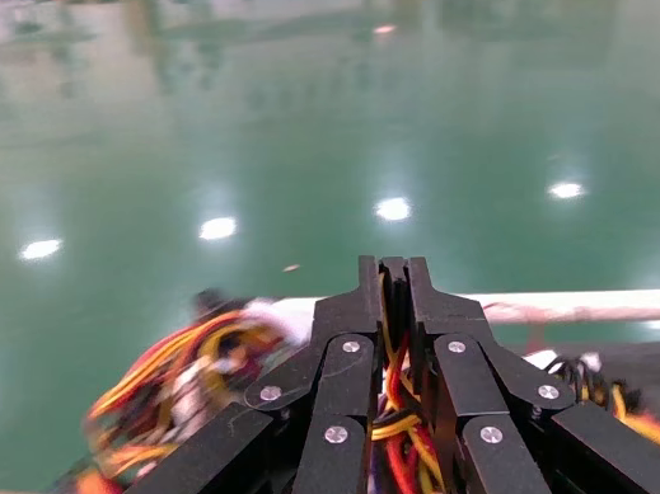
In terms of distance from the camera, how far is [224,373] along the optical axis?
0.331 m

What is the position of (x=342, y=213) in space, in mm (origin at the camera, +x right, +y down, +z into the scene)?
(56, -136, 2324)

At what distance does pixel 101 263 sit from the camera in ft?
7.031

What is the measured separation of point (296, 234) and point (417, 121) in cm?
115.4

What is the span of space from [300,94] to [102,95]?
1243mm

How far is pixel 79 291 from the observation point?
2008 millimetres

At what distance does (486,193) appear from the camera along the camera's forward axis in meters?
2.374

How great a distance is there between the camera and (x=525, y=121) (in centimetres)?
291.4

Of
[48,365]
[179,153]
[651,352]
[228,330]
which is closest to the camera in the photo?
[228,330]

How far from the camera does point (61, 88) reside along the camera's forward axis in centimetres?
366.6

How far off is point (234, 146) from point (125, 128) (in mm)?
695

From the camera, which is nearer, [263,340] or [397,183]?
[263,340]

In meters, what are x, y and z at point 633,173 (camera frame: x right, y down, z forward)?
(1.368, -0.332, 2.437)

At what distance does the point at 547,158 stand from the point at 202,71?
2321mm

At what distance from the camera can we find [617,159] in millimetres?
2541

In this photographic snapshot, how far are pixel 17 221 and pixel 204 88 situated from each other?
153.0cm

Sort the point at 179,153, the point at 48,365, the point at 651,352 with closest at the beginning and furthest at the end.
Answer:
the point at 651,352 < the point at 48,365 < the point at 179,153

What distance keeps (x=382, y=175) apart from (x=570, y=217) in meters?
0.839

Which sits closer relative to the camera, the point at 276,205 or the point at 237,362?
the point at 237,362

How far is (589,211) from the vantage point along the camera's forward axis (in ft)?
7.293

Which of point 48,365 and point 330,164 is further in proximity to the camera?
point 330,164

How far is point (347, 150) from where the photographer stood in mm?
2773

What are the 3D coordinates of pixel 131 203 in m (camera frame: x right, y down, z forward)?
(-0.865, -0.187, 2.479)
